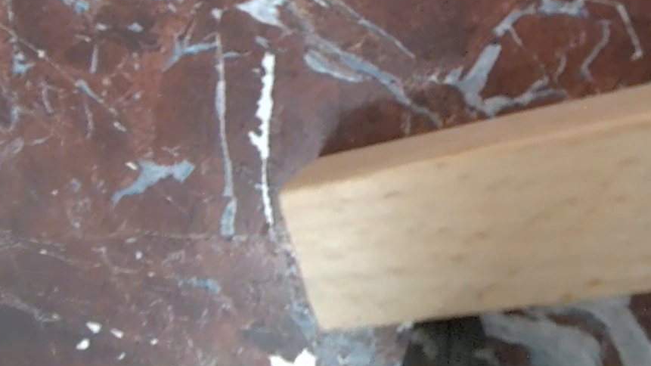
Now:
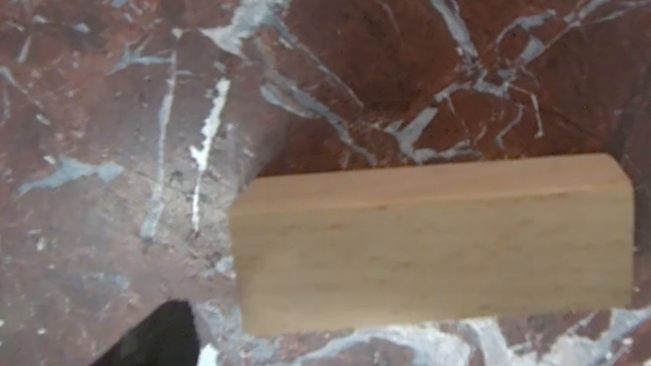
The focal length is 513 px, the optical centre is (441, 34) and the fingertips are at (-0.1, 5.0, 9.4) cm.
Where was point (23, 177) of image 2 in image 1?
[114, 186]
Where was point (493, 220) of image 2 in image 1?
[582, 164]
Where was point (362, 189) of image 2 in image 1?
[421, 149]
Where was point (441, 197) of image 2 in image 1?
[511, 143]
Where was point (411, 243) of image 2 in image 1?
[484, 206]
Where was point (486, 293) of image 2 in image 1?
[594, 263]
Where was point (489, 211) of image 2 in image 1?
[578, 150]
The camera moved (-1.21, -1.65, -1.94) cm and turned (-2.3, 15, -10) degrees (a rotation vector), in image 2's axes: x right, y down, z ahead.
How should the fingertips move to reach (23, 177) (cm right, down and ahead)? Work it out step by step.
In image 1: (114, 186)
Lens distortion: small
Corrected for the turn = (114, 186) rotated by (2.3, -15, 10) degrees = (-141, 113)
Disparity in x = -141 - 23 = -164 px
Pixels from centre = -141 - 441 = -582 px
Depth = (focal length × move right - pixels from centre × move ahead) / disparity = (513 × (-1.21) - (-582) × (-1.94)) / (-164) = (-620.73 - 1129.08) / (-164) = -1749.81 / (-164) = 10.7 cm
Right of the camera ≈ -8.7 cm
Down from the camera ≈ 2.8 cm
From the fingertips = (right, down, depth) - fingertips = (-8.7, 2.8, 10.7) - (-0.1, 5.0, 9.4) = (-8.6, -2.2, 1.3) cm
Between the fingers? no
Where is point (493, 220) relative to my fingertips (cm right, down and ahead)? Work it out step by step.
In image 1: (582, 164)
Lens distortion: small, but non-square pixels can throw off triangulation
Depth by eye ≈ 9.6 cm
Right of the camera ≈ 1.0 cm
Down from the camera ≈ 3.3 cm
From the fingertips = (right, down, depth) - fingertips = (1.0, 3.3, 9.6) - (-0.1, 5.0, 9.4) = (1.1, -1.7, 0.2) cm
Between the fingers? maybe
